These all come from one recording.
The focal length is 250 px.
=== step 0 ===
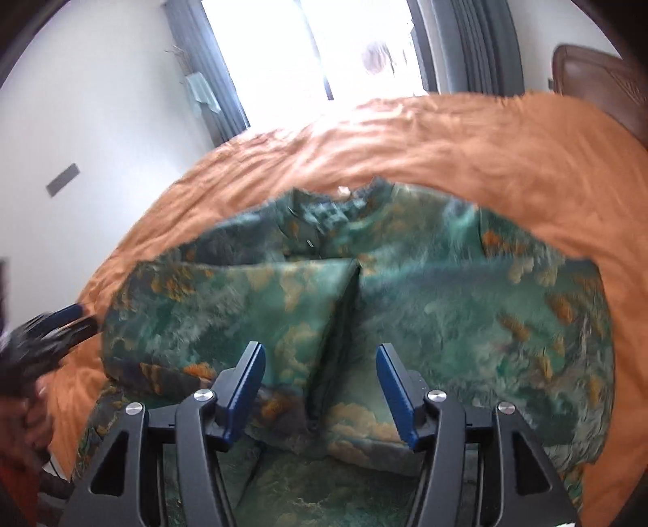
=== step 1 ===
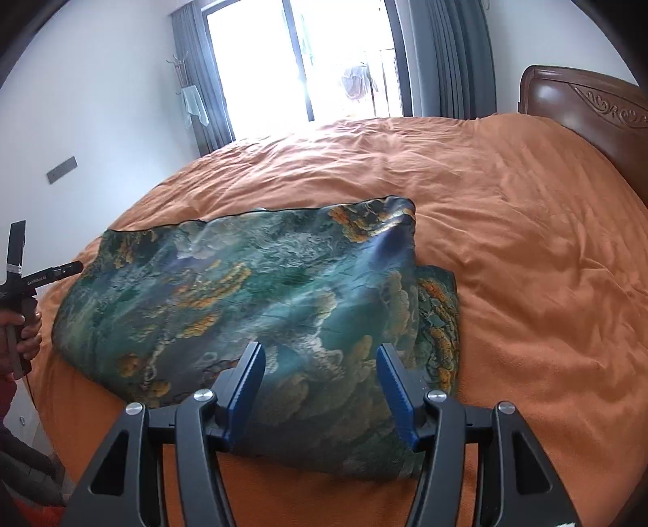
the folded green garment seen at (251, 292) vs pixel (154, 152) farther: Pixel (154, 152)
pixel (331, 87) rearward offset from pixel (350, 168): 1563 mm
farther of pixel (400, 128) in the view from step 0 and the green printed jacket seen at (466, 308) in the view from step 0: Pixel (400, 128) in the view from step 0
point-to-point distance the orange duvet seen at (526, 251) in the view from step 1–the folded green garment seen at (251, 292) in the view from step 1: 333 mm
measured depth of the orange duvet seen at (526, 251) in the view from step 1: 242 mm
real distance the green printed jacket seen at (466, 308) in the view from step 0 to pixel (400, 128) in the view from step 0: 552 mm
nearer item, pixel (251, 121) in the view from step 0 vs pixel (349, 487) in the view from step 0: Pixel (349, 487) in the view from step 0
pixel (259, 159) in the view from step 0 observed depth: 597 mm
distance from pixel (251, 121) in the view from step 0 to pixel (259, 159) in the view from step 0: 2212 mm
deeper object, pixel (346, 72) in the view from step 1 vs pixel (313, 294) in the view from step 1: Pixel (346, 72) in the view from step 1
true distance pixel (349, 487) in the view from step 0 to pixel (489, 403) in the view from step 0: 100 mm
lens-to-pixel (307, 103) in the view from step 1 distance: 2165 mm
